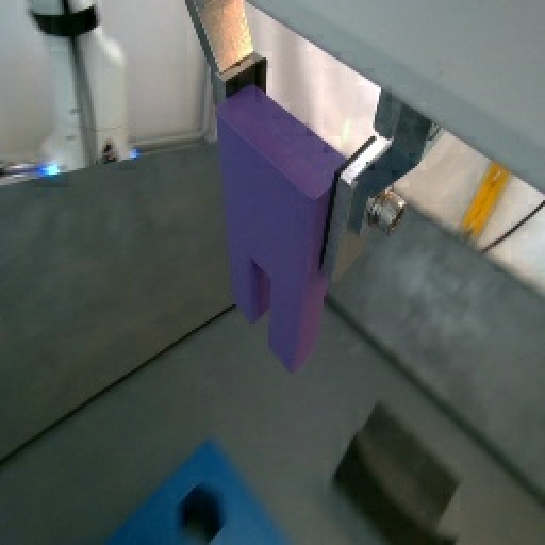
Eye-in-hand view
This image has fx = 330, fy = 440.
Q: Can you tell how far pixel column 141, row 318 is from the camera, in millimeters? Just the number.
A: 455
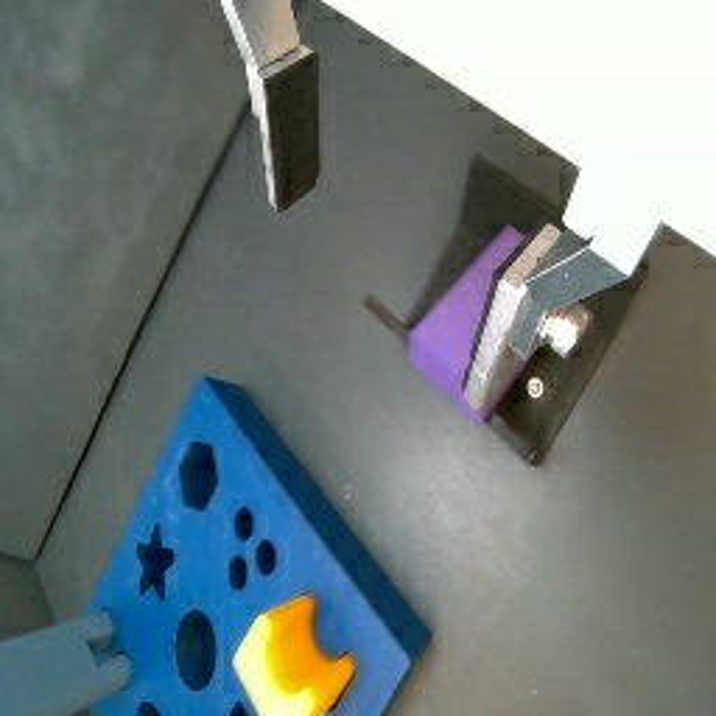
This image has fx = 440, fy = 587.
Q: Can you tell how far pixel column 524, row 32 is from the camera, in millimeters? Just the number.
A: 67
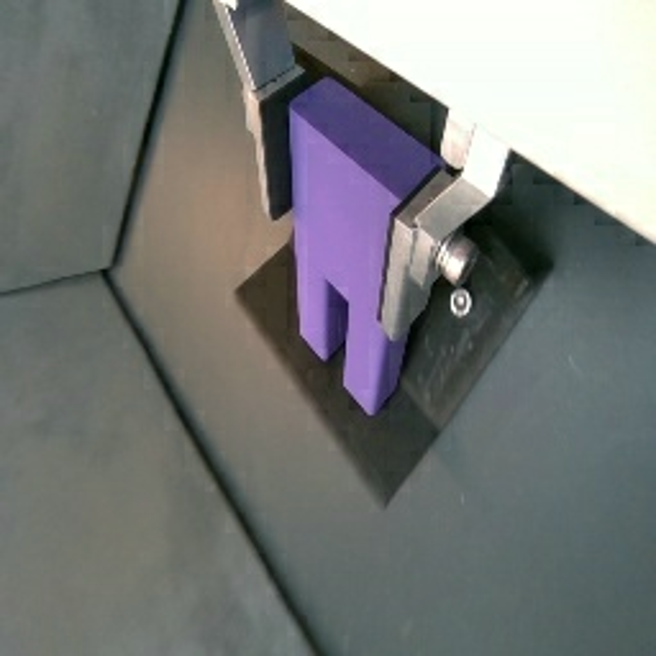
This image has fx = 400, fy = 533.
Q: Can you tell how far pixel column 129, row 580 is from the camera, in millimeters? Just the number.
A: 279
